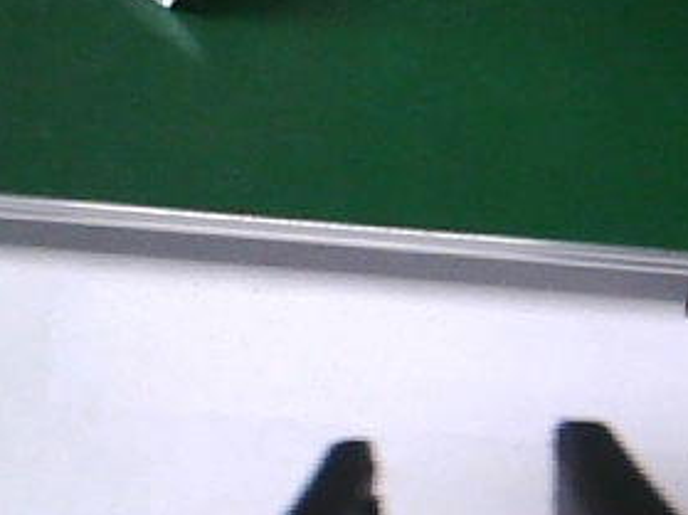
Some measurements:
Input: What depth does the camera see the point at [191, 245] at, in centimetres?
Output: 25.7 cm.
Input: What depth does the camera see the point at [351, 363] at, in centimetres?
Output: 28.7 cm.
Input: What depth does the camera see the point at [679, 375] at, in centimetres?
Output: 27.1 cm.
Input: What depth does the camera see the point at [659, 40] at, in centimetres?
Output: 21.9 cm.
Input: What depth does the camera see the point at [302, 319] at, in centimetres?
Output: 29.1 cm.
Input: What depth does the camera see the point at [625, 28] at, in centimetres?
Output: 22.0 cm.
